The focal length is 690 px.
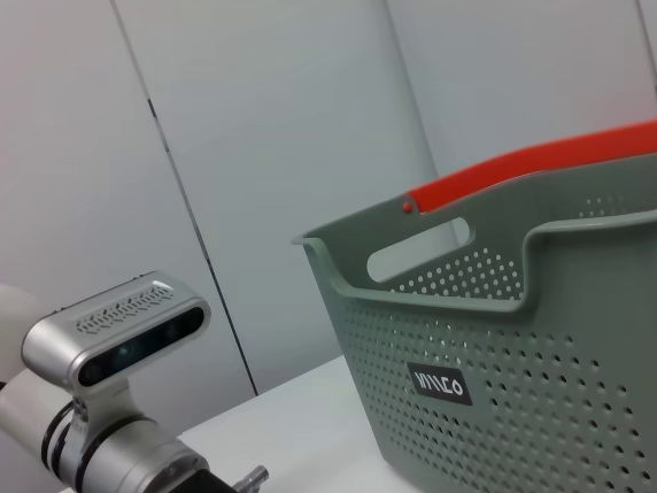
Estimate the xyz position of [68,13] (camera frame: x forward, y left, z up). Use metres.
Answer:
(0.810, 0.298, 0.267)

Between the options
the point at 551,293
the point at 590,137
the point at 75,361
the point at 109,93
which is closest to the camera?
the point at 551,293

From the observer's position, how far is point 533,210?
0.62m

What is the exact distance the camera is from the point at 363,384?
49.3cm

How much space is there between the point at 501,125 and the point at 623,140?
0.765ft

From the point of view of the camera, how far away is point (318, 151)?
0.91 meters

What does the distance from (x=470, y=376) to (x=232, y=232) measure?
567 millimetres

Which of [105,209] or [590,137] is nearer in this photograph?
[590,137]

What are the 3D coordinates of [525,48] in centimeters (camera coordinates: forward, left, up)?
(69.5, -19.6, 19.6)

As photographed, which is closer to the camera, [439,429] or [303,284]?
[439,429]

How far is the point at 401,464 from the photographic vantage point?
19.10 inches

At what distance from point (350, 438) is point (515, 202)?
9.99 inches

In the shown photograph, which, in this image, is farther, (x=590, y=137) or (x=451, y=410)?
(x=590, y=137)

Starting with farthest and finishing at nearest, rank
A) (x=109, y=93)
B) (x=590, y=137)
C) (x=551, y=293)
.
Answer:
1. (x=109, y=93)
2. (x=590, y=137)
3. (x=551, y=293)

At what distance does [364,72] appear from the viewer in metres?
0.91

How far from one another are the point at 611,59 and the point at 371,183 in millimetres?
390

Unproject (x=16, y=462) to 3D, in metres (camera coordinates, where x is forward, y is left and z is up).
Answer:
(0.837, 0.370, -0.256)

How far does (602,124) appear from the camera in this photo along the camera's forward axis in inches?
24.67

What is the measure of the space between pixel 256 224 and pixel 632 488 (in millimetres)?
654

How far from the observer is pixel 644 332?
0.26m

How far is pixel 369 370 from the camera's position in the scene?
0.47 m

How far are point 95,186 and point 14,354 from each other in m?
0.42

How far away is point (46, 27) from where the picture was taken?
805 mm
